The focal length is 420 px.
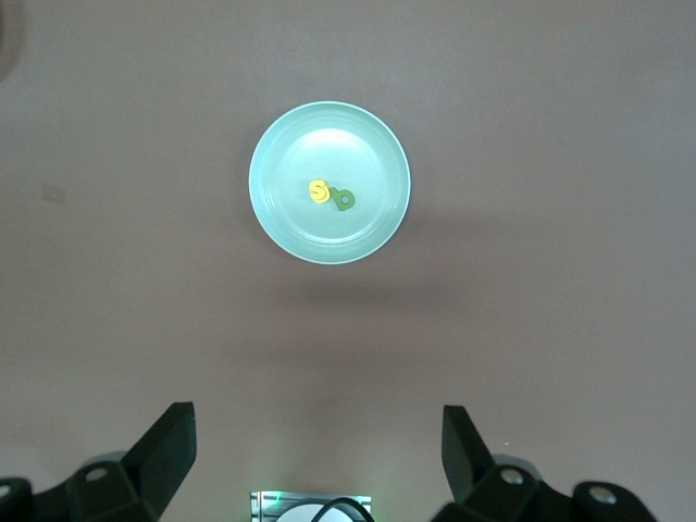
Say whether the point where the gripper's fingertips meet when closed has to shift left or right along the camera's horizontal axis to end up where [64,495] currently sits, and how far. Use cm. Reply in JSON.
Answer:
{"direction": "left", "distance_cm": 5.7}

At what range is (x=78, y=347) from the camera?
0.612 m

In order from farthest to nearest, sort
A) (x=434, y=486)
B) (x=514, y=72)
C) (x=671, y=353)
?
1. (x=434, y=486)
2. (x=671, y=353)
3. (x=514, y=72)

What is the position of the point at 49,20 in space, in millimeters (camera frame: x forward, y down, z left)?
(493, -286, 355)

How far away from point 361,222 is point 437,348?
0.699ft

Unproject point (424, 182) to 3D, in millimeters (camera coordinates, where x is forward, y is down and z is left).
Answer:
(537, -103, -94)

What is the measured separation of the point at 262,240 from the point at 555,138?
394 millimetres

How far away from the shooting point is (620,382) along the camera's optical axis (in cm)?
61.0

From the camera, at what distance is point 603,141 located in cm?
51.9

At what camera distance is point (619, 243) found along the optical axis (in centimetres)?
55.4

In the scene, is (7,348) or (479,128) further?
(7,348)

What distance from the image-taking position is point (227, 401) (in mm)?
632

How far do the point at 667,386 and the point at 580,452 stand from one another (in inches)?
6.32

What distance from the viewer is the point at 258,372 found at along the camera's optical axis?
618 millimetres

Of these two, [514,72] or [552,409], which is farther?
[552,409]

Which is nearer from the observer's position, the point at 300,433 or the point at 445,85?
the point at 445,85

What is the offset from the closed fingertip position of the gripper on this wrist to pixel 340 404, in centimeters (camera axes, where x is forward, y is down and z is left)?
(46.5, 15.2, 0.4)

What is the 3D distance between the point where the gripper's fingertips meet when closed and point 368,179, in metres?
0.407

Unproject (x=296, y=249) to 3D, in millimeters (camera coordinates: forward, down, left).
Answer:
(546, -17, 70)

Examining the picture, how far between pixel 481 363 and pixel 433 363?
0.069 meters

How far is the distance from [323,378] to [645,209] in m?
0.492

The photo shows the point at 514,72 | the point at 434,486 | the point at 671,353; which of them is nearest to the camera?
the point at 514,72

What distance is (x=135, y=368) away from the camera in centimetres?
62.0

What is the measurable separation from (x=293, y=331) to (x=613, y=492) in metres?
0.525

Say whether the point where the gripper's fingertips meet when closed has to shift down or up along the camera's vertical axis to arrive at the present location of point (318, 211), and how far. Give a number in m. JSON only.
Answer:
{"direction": "up", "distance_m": 0.126}

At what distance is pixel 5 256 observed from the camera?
1.885 feet

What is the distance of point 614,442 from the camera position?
63.8 centimetres
